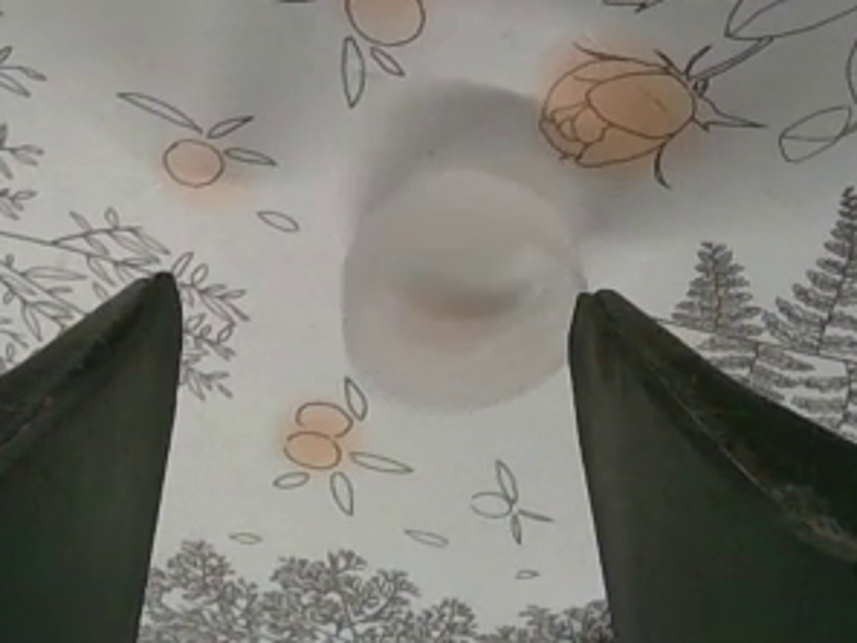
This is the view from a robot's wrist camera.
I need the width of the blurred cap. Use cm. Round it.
3
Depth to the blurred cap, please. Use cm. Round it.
17
